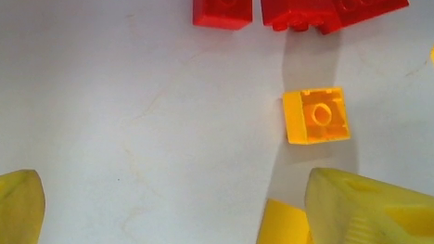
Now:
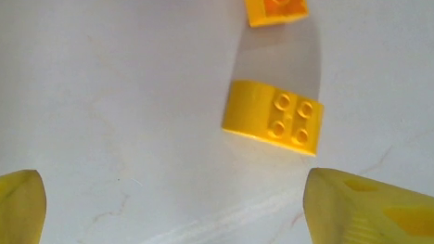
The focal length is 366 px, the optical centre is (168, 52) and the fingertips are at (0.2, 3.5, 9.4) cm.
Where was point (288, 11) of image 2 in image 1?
[329, 133]
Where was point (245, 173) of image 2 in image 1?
out of view
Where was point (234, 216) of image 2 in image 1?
out of view
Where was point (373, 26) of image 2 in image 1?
[412, 141]
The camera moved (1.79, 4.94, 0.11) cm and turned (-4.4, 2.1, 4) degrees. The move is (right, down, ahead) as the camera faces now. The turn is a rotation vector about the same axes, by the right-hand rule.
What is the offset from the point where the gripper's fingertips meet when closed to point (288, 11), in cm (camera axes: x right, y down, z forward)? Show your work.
In image 1: (329, 133)
Lens distortion: small
Without the rotation = (329, 133) rotated by (4.4, -2.1, -4) degrees = (315, 92)
Parallax in y = 92 - 11 = 81 px
Pixels from centre = 92 - 52 = 40 px
Depth = (focal length * move down - pixels from centre * move ahead) / parallax = (366 * 4.94 - 40 * 0.11) / 81 = (1808.04 - 4.4) / 81 = 1803.64 / 81 = 22.3 cm
Right of the camera = (x - centre x) * depth / focal length = (288 - 168) * 22.3 / 366 = 7.3 cm
Down from the camera = (y - centre y) * depth / focal length = (11 - 52) * 22.3 / 366 = -2.5 cm
Offset = (right, down, depth) - fingertips = (7.3, -2.5, 22.3) - (0.2, 3.5, 9.4) = (7.1, -6.0, 12.9) cm
Between the fingers? no
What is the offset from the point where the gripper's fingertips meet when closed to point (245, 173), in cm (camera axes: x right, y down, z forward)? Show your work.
In image 1: out of view, so can't triangulate
Depth by eye ≈ 21.9 cm
Right of the camera = (x - centre x) * depth / focal length = (245 - 168) * 21.9 / 366 = 4.6 cm
Down from the camera = (y - centre y) * depth / focal length = (173 - 52) * 21.9 / 366 = 7.2 cm
Offset = (right, down, depth) - fingertips = (4.6, 7.2, 21.9) - (0.2, 3.5, 9.4) = (4.4, 3.7, 12.5) cm
Between the fingers? no
